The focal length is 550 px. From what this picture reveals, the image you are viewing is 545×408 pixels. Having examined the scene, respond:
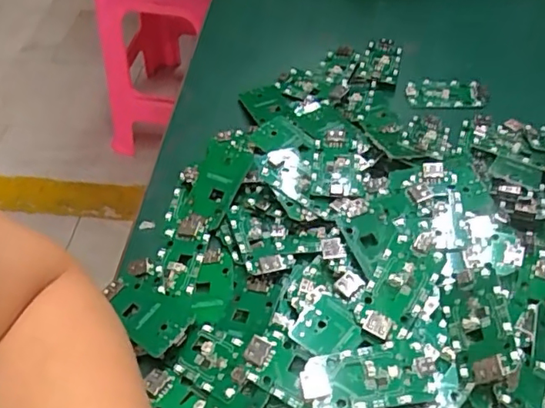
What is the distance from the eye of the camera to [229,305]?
1.046ft

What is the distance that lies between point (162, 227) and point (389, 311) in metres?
0.164

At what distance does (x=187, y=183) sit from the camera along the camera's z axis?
38.7cm

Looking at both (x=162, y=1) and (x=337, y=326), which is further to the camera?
(x=162, y=1)

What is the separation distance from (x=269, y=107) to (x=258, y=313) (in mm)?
187

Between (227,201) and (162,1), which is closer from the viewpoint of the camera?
(227,201)

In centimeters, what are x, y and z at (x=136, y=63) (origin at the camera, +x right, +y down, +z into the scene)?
(-40.7, -42.1, 167.8)

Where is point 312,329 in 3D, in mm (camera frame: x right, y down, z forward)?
(21, 65, 283)

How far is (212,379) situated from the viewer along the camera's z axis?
0.286m

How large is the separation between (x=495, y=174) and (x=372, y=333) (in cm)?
15.3

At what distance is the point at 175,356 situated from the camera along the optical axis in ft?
0.992

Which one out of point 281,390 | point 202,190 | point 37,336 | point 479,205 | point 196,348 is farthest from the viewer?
point 202,190

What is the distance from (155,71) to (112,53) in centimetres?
42.0

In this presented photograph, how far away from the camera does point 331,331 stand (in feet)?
0.929

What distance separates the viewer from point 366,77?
466 mm

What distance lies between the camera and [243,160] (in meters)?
0.373

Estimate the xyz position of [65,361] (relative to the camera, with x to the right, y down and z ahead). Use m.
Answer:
(-0.086, 0.065, 0.227)

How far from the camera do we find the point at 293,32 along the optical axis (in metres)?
0.731

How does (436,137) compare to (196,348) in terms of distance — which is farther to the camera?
(436,137)

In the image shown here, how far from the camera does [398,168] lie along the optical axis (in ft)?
1.215

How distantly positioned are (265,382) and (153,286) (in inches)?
3.79

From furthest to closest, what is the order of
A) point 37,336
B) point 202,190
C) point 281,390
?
point 202,190 → point 281,390 → point 37,336

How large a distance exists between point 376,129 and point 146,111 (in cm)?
106.4
